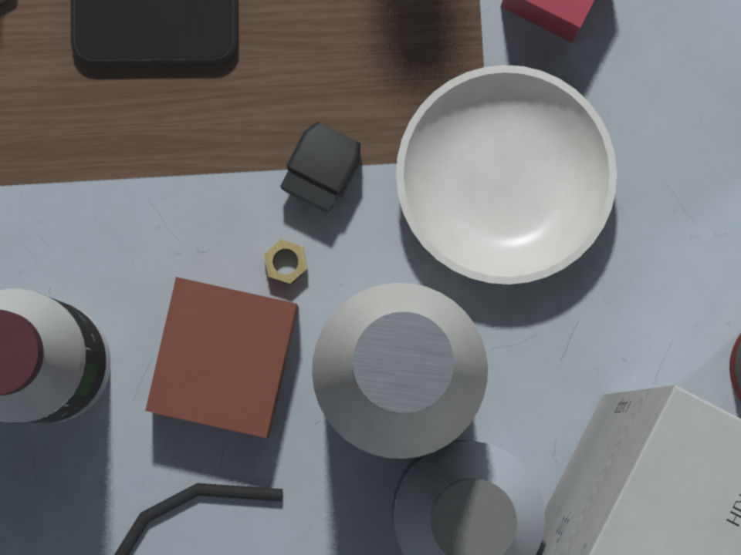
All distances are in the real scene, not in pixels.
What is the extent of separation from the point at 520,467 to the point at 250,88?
0.204 meters

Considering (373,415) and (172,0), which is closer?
(373,415)

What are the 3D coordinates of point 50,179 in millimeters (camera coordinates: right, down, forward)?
(-131, -40, 842)

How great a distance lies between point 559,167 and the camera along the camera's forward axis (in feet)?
2.747

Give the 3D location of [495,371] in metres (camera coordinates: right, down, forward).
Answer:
(0.051, 0.039, 0.836)

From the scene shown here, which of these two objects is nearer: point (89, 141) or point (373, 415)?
point (373, 415)

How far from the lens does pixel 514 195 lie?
836mm

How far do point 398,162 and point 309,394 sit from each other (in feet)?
0.333

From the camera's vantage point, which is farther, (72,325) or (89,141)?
(89,141)

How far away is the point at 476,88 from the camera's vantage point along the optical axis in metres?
0.830

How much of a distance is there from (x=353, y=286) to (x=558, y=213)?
89 mm

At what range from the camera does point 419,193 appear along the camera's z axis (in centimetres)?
83.0

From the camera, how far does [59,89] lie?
844 mm

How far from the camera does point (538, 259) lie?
827 millimetres

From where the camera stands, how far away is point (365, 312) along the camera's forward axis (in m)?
0.677

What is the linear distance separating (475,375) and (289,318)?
0.475 ft

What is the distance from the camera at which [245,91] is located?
33.23 inches
